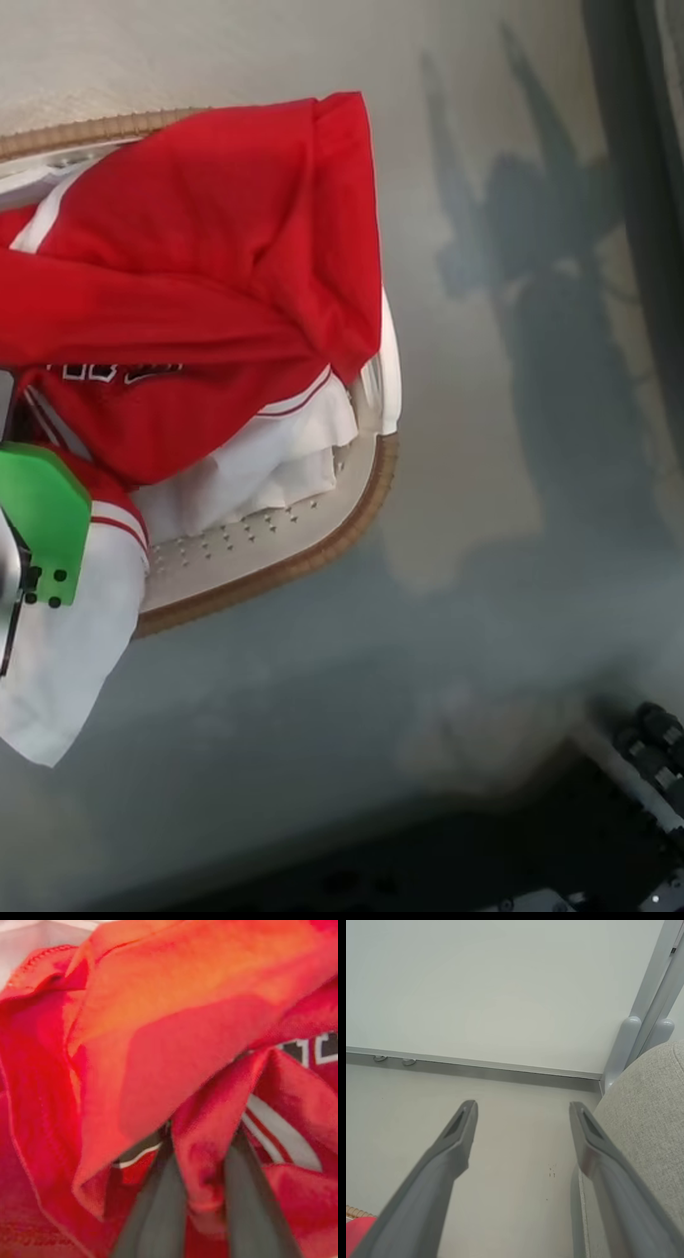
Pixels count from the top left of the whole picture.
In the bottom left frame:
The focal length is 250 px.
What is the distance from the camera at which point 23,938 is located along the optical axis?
0.313 ft

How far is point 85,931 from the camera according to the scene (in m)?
0.103

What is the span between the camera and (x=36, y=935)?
0.321 ft

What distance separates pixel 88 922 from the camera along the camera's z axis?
10.0 cm

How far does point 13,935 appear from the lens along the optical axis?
0.093 meters

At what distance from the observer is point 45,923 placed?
0.096 meters
